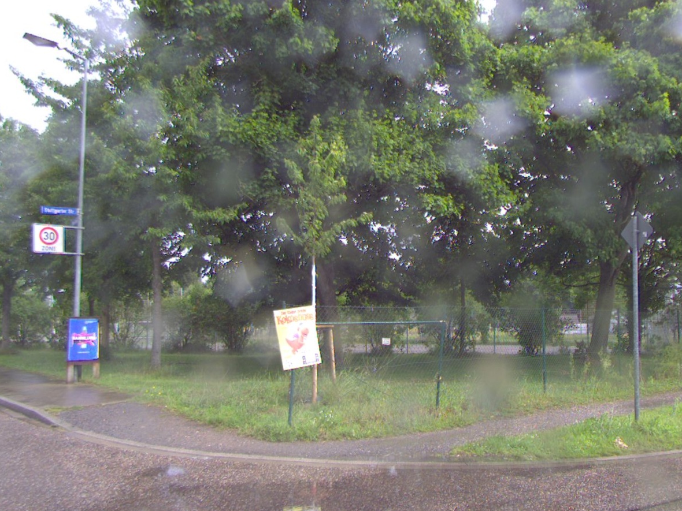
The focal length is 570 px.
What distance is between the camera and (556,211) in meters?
15.0

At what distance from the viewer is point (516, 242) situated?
1072 inches

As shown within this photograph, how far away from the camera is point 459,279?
28.0m

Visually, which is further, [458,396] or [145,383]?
[145,383]

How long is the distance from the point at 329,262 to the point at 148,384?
9.22 meters

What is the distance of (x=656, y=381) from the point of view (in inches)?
506

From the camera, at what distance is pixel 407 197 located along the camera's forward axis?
14.1 m

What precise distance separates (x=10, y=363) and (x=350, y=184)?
1117 cm

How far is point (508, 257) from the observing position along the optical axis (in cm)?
2689

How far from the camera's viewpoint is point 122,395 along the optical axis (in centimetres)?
983

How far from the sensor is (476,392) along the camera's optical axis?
10067 millimetres

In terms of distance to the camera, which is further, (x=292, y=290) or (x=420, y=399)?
(x=292, y=290)

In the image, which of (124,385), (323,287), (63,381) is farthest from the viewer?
(323,287)

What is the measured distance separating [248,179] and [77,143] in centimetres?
431

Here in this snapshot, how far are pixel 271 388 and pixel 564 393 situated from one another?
566cm

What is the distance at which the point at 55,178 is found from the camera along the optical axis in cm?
1467

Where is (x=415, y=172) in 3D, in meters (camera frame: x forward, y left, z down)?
(13.63, -1.79, -1.89)

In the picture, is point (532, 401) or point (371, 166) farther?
point (371, 166)

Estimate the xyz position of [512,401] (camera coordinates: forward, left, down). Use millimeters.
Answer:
(9812, -3019, 2467)

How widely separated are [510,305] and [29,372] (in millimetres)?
24114

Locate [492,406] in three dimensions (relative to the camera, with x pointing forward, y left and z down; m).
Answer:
(9.38, -2.55, 2.45)

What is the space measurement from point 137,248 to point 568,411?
542 inches

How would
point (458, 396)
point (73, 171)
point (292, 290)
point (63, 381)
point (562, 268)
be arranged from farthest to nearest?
1. point (562, 268)
2. point (292, 290)
3. point (73, 171)
4. point (63, 381)
5. point (458, 396)
